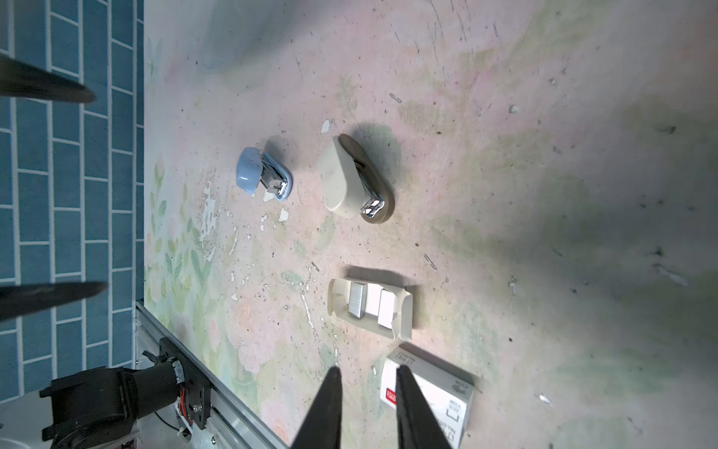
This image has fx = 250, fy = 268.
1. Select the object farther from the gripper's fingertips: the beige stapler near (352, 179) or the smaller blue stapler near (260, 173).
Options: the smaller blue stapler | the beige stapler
the smaller blue stapler
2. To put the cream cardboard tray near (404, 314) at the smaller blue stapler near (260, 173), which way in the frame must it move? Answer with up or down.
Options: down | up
up
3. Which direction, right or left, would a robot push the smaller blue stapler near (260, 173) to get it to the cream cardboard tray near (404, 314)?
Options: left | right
right
